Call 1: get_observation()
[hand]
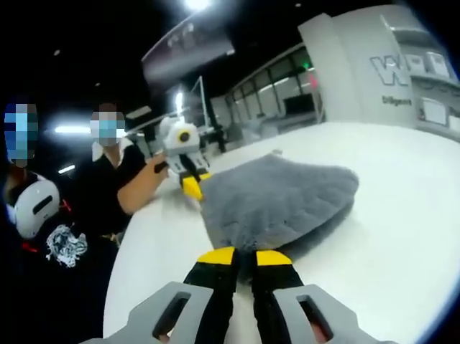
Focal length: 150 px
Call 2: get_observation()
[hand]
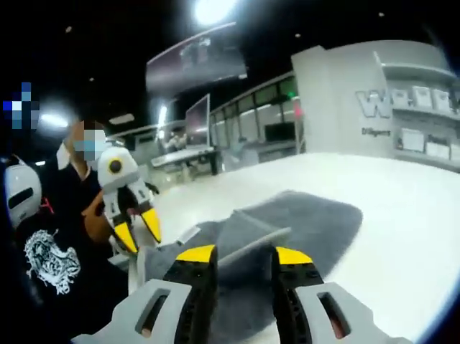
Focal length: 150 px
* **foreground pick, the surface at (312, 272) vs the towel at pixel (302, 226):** surface at (312, 272)
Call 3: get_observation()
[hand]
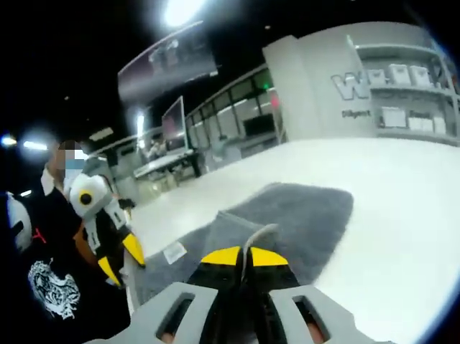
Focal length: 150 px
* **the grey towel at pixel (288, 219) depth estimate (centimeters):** 23.2
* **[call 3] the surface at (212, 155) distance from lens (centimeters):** 266.7
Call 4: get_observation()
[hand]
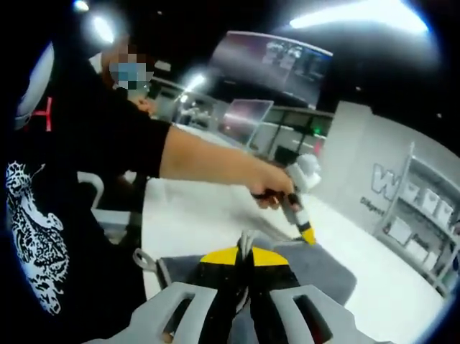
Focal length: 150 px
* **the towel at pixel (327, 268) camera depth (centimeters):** 24.4
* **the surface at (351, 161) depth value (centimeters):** 217.0
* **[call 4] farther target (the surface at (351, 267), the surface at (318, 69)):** surface at (318, 69)
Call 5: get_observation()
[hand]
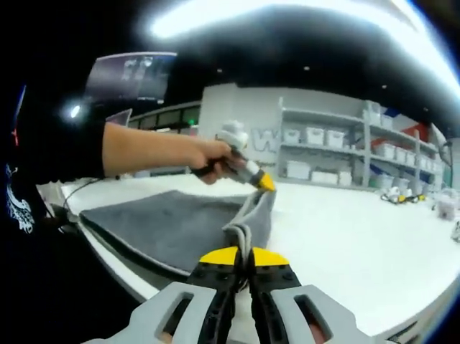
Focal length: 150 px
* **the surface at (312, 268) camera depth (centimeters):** 14.0
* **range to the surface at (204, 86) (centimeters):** 306.7
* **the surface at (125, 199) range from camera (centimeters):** 33.5
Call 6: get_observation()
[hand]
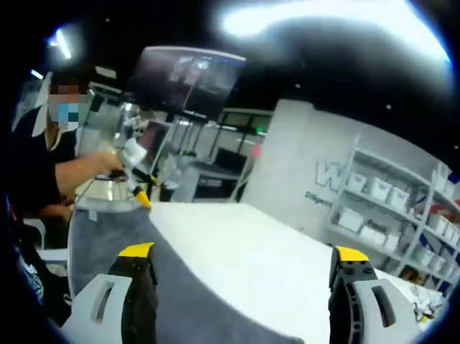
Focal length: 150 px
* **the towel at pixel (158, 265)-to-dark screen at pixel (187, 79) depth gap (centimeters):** 22.6
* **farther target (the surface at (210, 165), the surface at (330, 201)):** surface at (210, 165)
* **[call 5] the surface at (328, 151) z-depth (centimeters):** 260.2
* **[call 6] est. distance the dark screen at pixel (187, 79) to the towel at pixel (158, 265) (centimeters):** 70.8
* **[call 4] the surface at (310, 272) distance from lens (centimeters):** 22.7
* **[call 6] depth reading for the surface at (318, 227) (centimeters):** 235.9
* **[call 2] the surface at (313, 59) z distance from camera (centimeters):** 188.7
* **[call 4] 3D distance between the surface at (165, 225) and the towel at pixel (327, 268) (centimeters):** 33.6
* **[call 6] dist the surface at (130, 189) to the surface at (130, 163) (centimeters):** 7.5
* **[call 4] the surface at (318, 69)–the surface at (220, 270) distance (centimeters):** 76.8
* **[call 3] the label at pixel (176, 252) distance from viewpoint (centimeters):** 21.0
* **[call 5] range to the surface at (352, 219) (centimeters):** 31.0
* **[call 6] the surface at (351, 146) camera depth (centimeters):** 216.0
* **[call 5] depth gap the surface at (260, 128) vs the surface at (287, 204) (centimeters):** 246.3
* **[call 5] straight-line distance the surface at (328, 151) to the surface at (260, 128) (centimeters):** 143.9
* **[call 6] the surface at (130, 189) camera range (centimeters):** 36.1
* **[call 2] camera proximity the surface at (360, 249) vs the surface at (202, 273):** surface at (202, 273)
